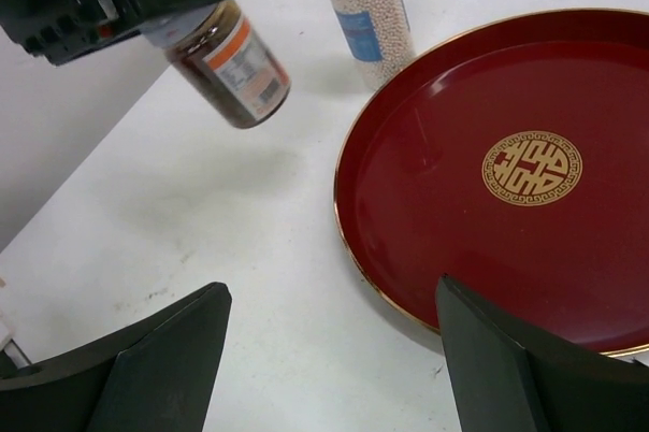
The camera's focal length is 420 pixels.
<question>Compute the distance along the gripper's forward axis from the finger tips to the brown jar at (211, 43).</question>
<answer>186 millimetres.</answer>
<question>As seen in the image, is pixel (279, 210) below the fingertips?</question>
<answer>No.</answer>
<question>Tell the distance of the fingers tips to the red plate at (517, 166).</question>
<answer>232 millimetres.</answer>
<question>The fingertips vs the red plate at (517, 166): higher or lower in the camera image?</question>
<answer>Lower.</answer>
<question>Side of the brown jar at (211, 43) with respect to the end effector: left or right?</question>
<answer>Left.</answer>
